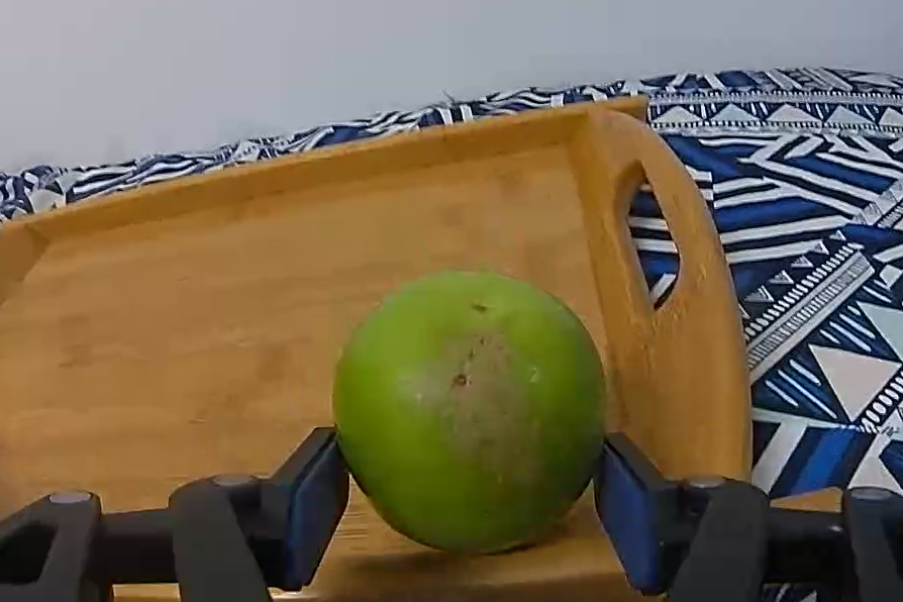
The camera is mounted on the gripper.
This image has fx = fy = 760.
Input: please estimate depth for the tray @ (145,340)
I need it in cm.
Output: 28.2 centimetres.
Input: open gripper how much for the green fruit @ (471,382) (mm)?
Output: 46 millimetres.
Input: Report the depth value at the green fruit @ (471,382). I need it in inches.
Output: 4.6 inches.
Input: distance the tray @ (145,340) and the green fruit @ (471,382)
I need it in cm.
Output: 20.9 centimetres.
